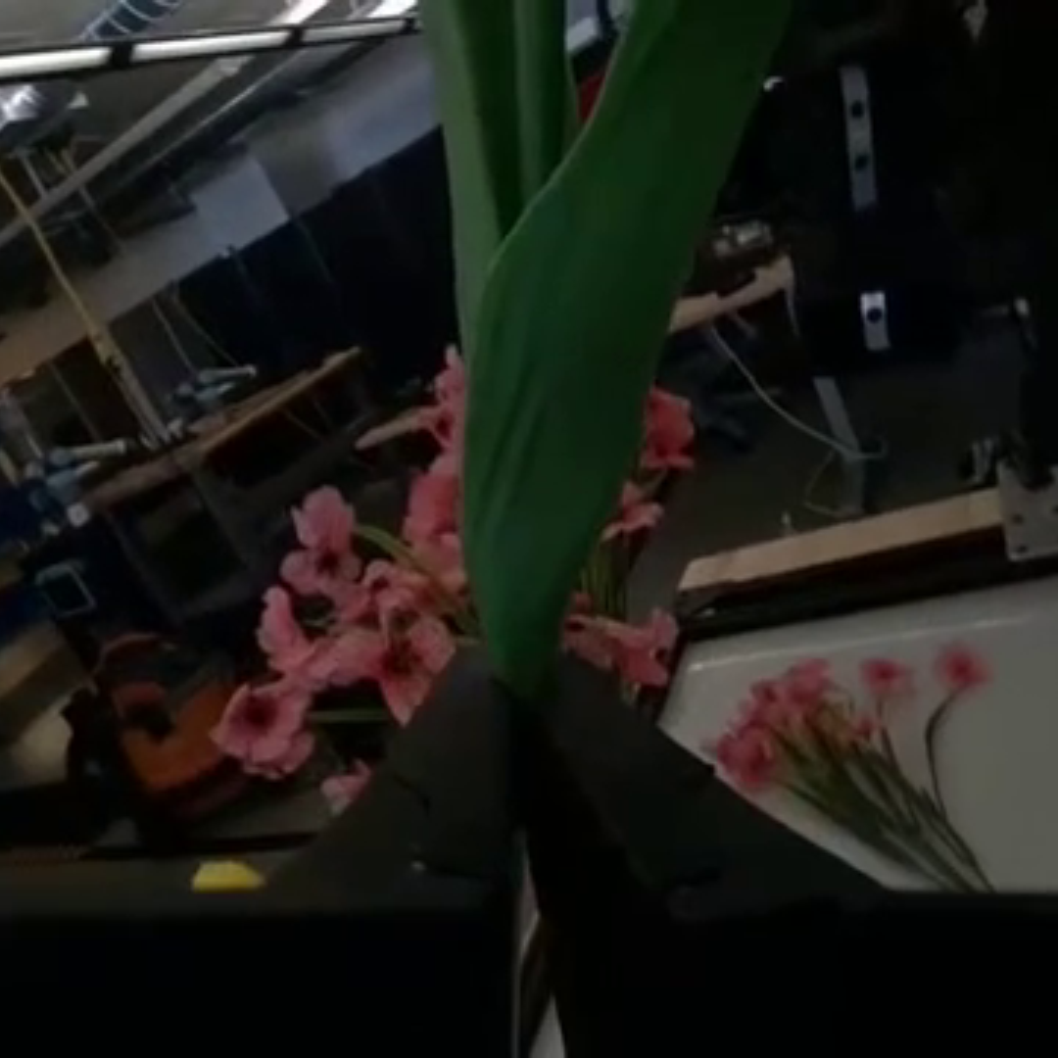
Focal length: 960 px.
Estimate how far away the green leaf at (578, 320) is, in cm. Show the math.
Actual size ~ 1.7 cm
Edges: (483, 288), (655, 347)
Size in the image = sqrt((655 - 483)**2 + (347 - 288)**2) = 182 px
Depth = focal length * actual size / size in the image = 960 * 1.7 / 182 = 9.0 cm
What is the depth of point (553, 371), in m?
0.09
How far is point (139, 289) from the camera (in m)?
4.98
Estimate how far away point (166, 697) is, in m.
2.87
